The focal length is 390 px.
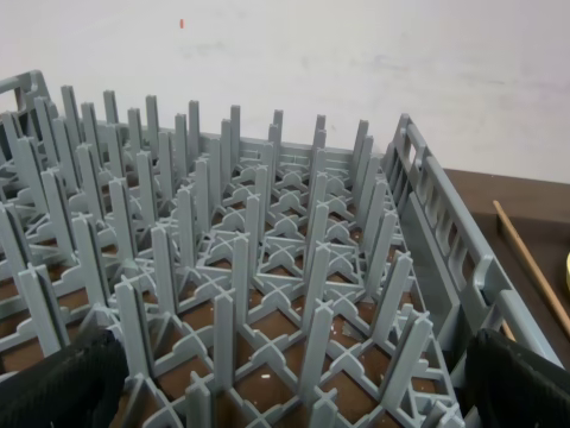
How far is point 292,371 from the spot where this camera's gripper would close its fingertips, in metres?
0.188

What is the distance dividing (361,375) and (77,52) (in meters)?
0.580

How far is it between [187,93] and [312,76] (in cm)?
18.9

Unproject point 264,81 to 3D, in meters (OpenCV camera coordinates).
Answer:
(-0.030, -0.193, 0.562)

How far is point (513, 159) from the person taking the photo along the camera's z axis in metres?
0.590

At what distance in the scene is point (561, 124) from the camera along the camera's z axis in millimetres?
556

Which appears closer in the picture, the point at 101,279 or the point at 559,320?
the point at 101,279

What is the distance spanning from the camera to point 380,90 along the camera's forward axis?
55.5 cm

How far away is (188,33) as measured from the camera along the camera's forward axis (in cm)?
53.8

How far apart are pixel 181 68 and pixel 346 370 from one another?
1.564 feet

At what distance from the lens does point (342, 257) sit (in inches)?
13.83

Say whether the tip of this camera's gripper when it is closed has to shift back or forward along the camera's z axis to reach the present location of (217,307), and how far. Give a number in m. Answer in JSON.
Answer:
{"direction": "forward", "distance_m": 0.108}

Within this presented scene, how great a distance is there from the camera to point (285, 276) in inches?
13.67

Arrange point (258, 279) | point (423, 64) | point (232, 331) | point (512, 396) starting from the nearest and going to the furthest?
point (512, 396)
point (232, 331)
point (258, 279)
point (423, 64)

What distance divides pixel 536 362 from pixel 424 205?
30.6cm

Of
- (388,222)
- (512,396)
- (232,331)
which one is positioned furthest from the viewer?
(388,222)

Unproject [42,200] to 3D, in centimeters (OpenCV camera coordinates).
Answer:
(-23.8, -1.3, 37.8)

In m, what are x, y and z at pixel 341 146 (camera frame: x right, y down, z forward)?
(0.088, -0.105, 0.602)

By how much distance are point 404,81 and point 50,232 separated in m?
0.476

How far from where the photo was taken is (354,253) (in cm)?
37.1

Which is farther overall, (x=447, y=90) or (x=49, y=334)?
(x=447, y=90)

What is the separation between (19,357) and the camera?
26.0cm

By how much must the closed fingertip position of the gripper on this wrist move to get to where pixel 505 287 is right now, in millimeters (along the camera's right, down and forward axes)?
(129, 9, 129)

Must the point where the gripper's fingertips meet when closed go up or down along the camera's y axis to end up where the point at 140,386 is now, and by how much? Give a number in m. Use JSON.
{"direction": "down", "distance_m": 0.070}

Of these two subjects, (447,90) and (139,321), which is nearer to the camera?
(139,321)

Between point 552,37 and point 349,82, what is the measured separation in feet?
0.887

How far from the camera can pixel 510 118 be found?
21.99 inches
